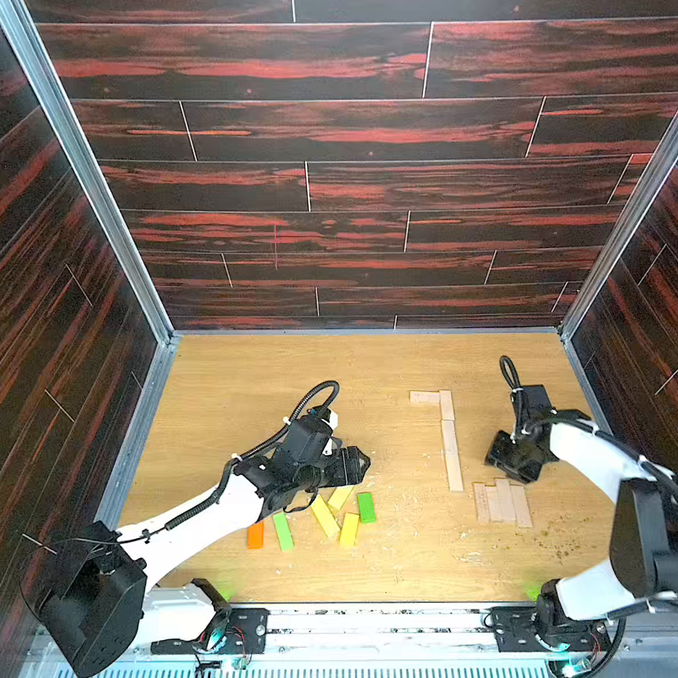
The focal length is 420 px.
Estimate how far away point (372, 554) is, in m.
0.84
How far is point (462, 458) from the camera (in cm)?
95.8
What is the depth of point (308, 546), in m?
0.85
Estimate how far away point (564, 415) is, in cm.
67.0
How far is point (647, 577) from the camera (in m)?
0.45
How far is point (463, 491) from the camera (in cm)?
90.6
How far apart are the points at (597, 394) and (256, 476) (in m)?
0.96
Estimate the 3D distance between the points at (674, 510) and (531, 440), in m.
0.21
